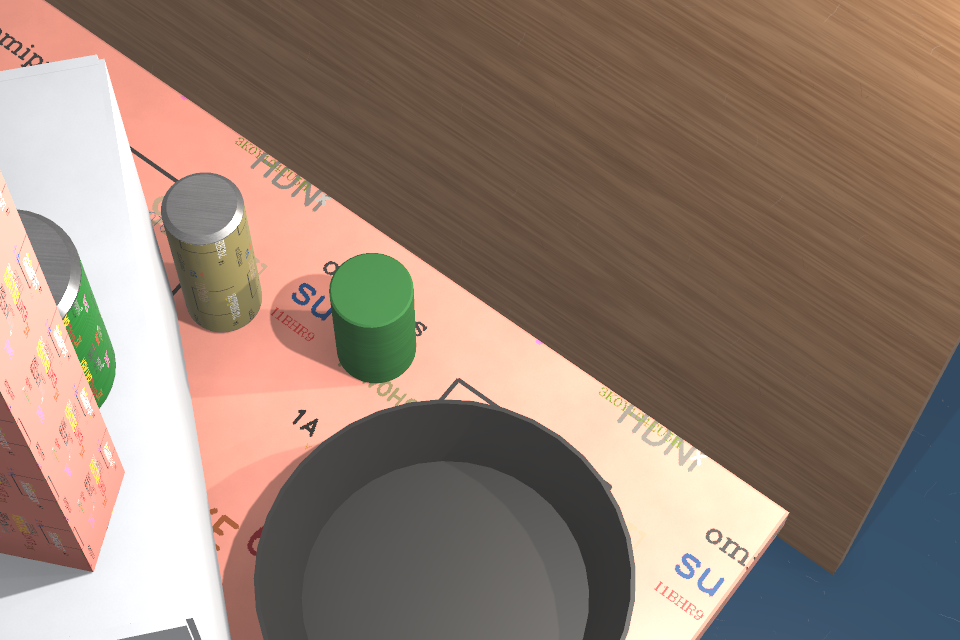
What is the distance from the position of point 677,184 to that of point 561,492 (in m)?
0.445

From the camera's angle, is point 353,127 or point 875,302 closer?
point 875,302

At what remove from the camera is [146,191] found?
138.1 centimetres

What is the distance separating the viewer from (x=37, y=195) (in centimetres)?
103.5

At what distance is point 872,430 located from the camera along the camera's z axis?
68.18 inches

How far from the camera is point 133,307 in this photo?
100.5 cm

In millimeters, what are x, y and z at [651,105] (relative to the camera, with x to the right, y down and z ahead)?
(139, -174, 1558)

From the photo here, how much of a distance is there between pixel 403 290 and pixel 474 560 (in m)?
0.182

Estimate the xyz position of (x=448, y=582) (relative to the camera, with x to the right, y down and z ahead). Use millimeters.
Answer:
(-20, 170, 1247)

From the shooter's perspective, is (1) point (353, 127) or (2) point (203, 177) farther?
(1) point (353, 127)

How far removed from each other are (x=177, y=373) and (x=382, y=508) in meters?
0.169

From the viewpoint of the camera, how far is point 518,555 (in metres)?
1.256

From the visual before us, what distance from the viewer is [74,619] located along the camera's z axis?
3.048ft

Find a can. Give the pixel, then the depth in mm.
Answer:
(212, 251), 1224 mm

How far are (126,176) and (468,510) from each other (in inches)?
13.51

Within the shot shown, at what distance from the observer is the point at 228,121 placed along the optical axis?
2.175 meters

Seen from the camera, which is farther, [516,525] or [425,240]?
[425,240]

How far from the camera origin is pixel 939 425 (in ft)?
6.925
